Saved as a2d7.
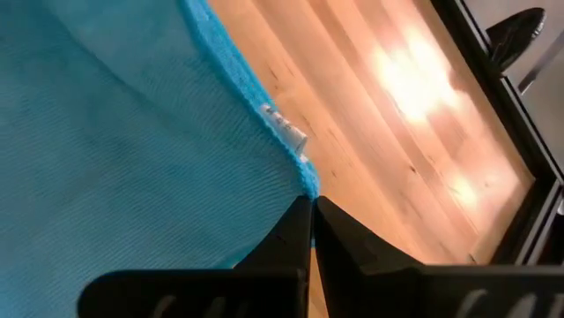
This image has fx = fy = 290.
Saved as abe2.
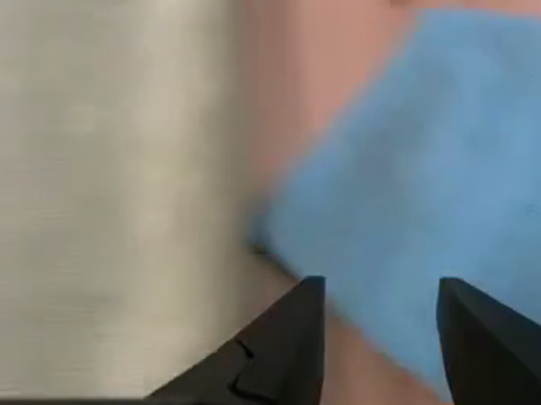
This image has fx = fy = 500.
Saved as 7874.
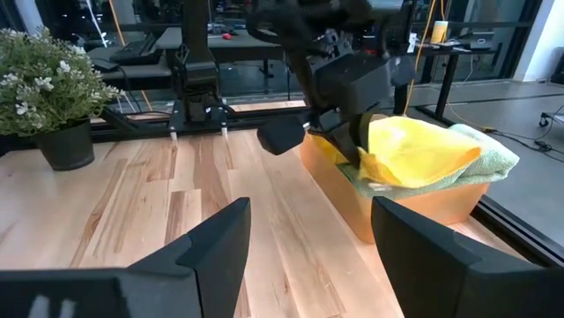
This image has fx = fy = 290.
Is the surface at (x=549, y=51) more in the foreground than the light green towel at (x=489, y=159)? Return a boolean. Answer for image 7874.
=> False
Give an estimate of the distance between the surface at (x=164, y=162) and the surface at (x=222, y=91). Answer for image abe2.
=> 0.035 m.
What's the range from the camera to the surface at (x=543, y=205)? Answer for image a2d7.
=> 0.296 m.
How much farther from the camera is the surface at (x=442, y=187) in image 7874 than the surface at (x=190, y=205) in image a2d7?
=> 0.172 m.
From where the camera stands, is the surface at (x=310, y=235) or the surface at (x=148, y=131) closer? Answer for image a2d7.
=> The surface at (x=310, y=235).
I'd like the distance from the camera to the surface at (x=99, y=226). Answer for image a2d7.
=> 0.145 m.
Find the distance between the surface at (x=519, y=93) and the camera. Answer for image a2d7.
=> 0.312 m.
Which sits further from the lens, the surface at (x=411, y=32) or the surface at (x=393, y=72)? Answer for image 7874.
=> The surface at (x=411, y=32).
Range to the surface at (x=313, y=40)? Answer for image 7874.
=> 0.300 m.
